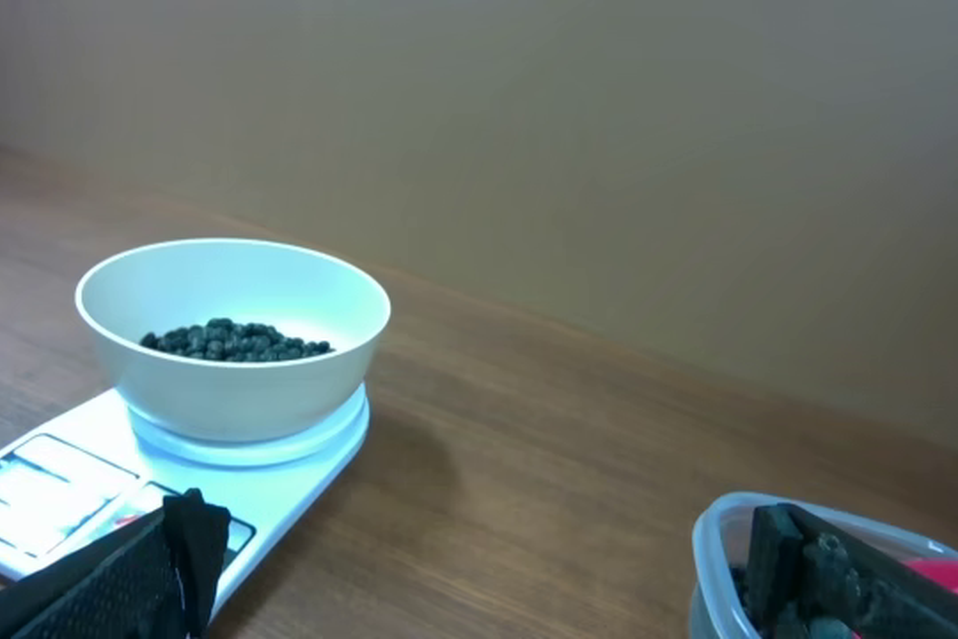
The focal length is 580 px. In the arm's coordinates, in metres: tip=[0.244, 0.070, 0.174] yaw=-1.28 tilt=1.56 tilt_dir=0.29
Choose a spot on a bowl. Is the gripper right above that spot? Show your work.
Bowl: pixel (171, 284)
Spot straight below the gripper: below the picture
Offset right in the picture: about -0.191 m
Offset up in the picture: about 0.272 m
Picture right, in the arm's axes = (cos(yaw), sin(yaw)) = (cos(-1.28), sin(-1.28)) = (0.287, -0.958)
Picture up, in the arm's axes = (-sin(yaw), cos(yaw)) = (0.958, 0.287)
Move = offset right * picture right + offset up * picture up = -0.191 * (0.287, -0.958) + 0.272 * (0.958, 0.287) = (0.206, 0.261) m
Target = tip + move = (0.244, 0.070) + (0.206, 0.261) = (0.450, 0.331) m
Length of the move = sqrt(0.206^2 + 0.261^2) = 0.333 m
Lined up (within 0.02 m)? 0.333 >= 0.02, so no
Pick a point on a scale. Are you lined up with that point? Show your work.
Scale: pixel (89, 471)
Spot straight below the gripper: below the picture
Offset right in the picture: about -0.178 m
Offset up in the picture: about 0.160 m
Picture right, in the arm's axes = (cos(yaw), sin(yaw)) = (cos(-1.28), sin(-1.28)) = (0.287, -0.958)
Picture up, in the arm's axes = (-sin(yaw), cos(yaw)) = (0.958, 0.287)
Move = offset right * picture right + offset up * picture up = -0.178 * (0.287, -0.958) + 0.160 * (0.958, 0.287) = (0.102, 0.216) m
Target = tip + move = (0.244, 0.070) + (0.102, 0.216) = (0.346, 0.286) m
Length of the move = sqrt(0.102^2 + 0.216^2) = 0.239 m
Lined up (within 0.02 m)? 0.239 >= 0.02, so no
